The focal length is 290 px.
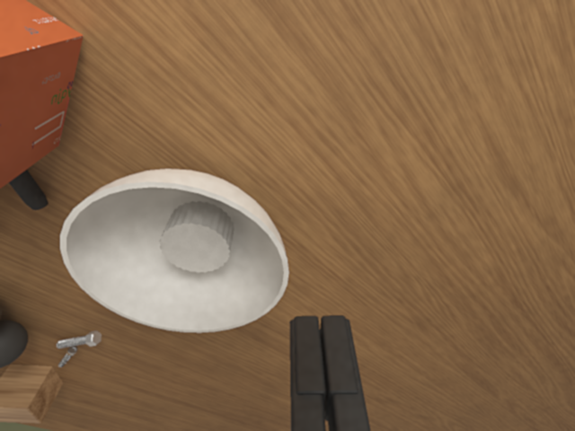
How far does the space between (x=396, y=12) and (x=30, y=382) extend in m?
0.489

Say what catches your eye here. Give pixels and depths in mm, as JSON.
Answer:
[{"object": "block", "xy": [28, 392], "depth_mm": 327}, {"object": "bowl", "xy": [142, 275], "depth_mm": 218}, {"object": "bolt", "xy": [86, 338], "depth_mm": 299}, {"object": "plug", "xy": [29, 190], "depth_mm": 188}, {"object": "cap", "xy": [198, 237], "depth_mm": 192}]

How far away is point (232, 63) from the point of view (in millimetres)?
155

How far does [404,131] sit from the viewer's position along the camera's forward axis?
0.591 feet

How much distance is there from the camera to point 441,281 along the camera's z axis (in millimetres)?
270

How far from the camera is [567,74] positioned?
0.162 meters

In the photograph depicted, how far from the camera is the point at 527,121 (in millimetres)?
178

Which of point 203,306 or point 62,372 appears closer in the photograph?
point 203,306

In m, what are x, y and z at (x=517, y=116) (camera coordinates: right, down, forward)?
(0.137, -0.059, 0.176)

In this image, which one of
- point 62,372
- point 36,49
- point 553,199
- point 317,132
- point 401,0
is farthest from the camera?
point 62,372

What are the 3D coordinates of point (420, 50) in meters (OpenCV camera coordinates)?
(0.069, -0.086, 0.153)

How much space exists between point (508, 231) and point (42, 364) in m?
0.506

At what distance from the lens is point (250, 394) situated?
16.37 inches

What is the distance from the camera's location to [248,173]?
0.196m

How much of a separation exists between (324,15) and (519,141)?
144 millimetres

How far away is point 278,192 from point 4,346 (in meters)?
0.290

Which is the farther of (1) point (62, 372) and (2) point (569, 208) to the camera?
(1) point (62, 372)

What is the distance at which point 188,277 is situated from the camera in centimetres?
23.3
